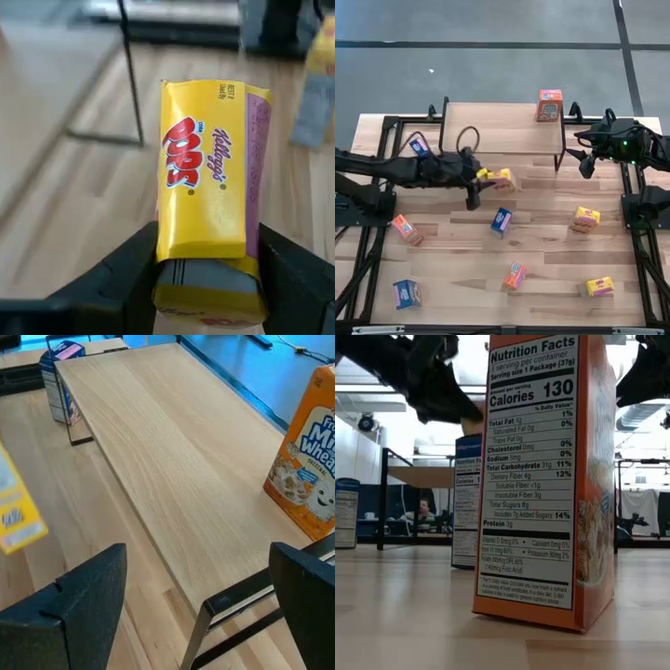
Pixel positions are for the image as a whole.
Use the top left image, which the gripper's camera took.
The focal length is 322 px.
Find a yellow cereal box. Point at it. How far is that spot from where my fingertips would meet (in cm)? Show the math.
Where the fingertips would meet: at (208, 237), depth ≈ 11.0 cm
Yellow cereal box: at (204, 183), depth ≈ 9.0 cm
Ahead = object depth − fingertip depth = 9.0 − 11.0 = -2.0 cm
Right of the fingertips ≈ -0.3 cm
Down from the fingertips ≈ -1.8 cm
Total distance = √(ahead² + right² + down²) = √((-2.0)² + (-0.3)² + (-1.8)²) = 2.7 cm
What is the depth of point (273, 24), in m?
0.51
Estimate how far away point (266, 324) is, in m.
0.09
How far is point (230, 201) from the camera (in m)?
0.09
